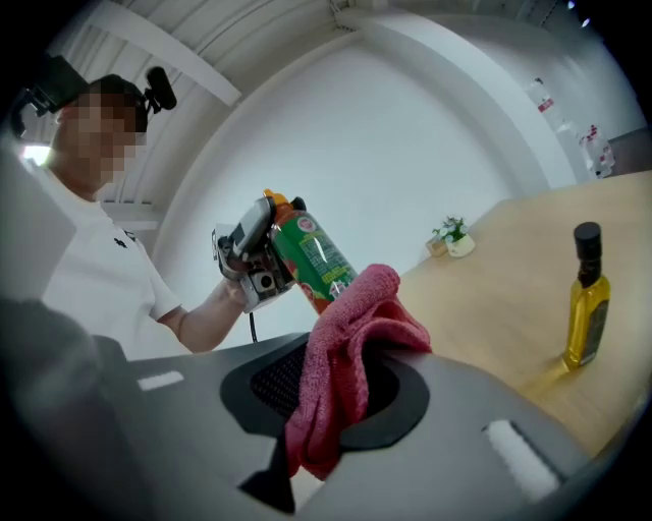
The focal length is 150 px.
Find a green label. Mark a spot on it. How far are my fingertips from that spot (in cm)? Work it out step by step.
Where the fingertips would meet: at (317, 330), depth ≈ 10.7 cm
Green label: at (322, 272), depth ≈ 12.6 cm
Forward = object depth - fingertip depth = 12.6 - 10.7 = 1.9 cm
Right of the fingertips ≈ 0.3 cm
Down from the fingertips ≈ -4.1 cm
Distance = √(forward² + right² + down²) = √(1.9² + 0.3² + (-4.1)²) = 4.5 cm
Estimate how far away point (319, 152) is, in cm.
89.7
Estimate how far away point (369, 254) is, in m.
0.910
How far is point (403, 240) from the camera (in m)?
0.851
